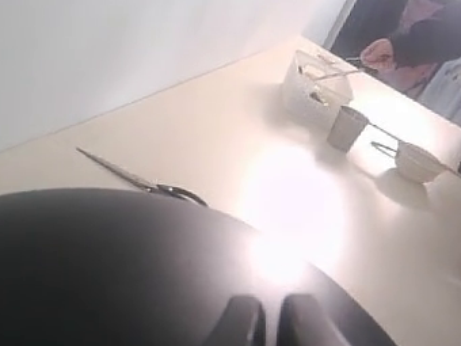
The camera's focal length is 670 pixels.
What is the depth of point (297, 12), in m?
1.54
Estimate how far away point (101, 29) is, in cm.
77.4
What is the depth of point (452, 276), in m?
1.06
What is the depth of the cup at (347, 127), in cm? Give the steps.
Physical span ≈ 7.8 cm
Endpoints: (338, 148), (356, 110)
Span in pixels = √((356 - 338)² + (148 - 110)²) = 42 px
Depth = focal length · physical span / span in pixels = 670 · 7.8 / 42 = 124.4 cm
